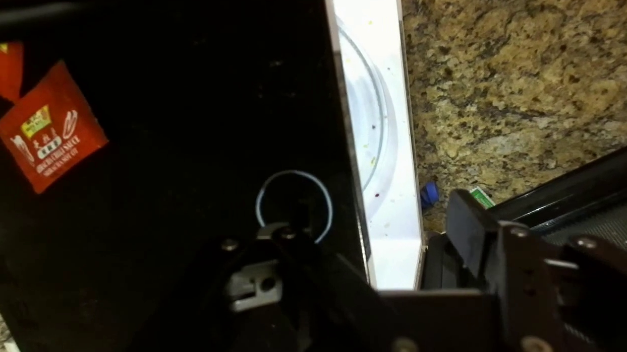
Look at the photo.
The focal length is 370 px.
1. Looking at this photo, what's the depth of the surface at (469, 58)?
15.0 inches
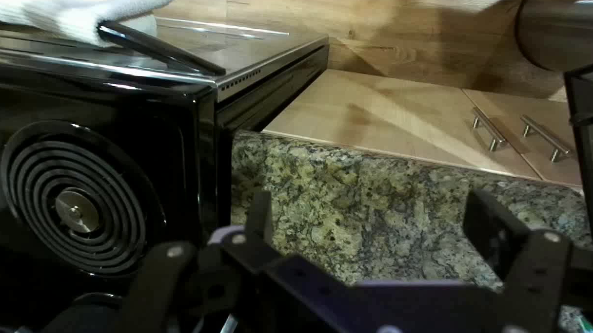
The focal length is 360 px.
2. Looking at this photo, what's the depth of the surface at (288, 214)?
18.0 inches
